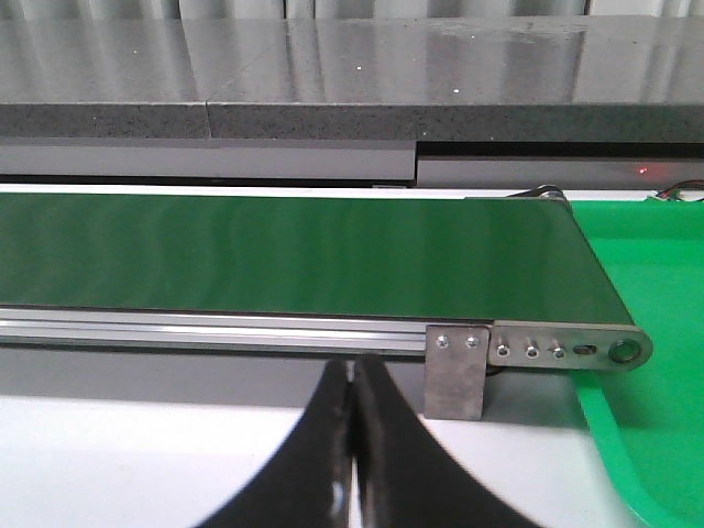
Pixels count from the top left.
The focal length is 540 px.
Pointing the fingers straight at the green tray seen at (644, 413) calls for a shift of 17cm to the right and 13cm down.
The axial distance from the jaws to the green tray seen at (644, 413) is 17cm.
